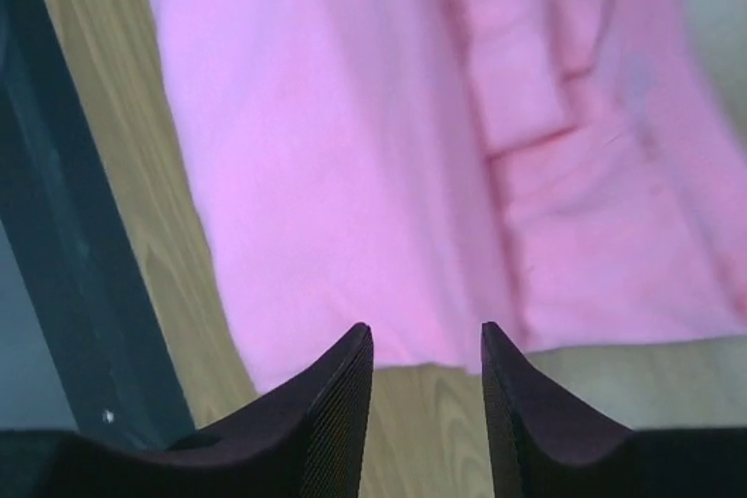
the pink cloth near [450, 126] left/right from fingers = Right by 7 mm
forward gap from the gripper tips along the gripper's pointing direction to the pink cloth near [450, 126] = 92 mm
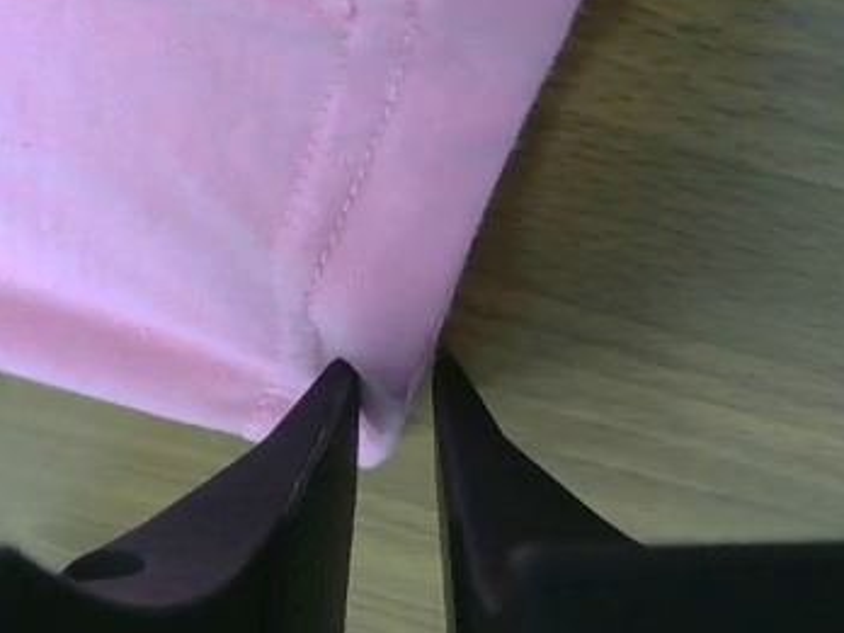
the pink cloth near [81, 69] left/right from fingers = Left by 36 mm
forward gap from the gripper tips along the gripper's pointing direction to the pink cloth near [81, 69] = 8 mm
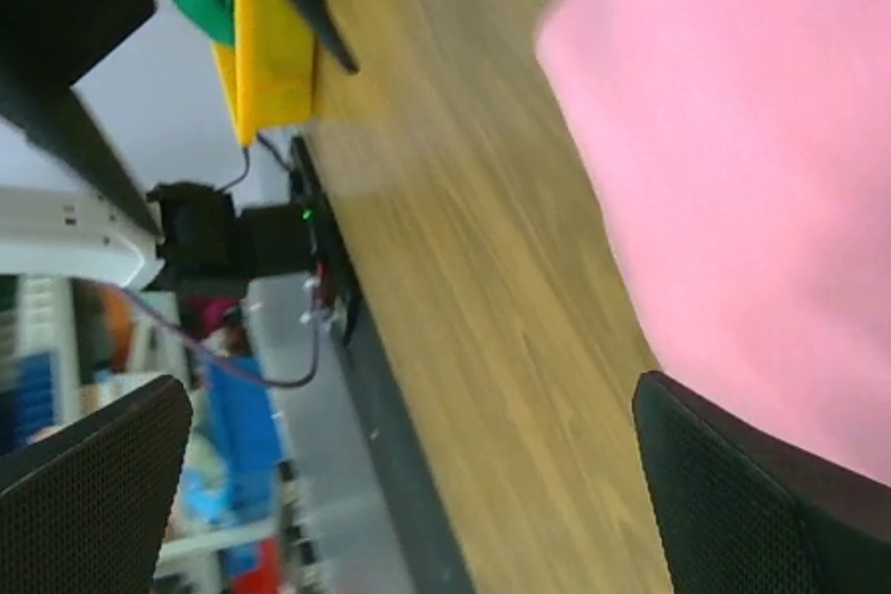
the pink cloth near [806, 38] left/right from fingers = Right by 89 mm
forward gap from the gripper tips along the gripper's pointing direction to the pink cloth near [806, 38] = 76 mm
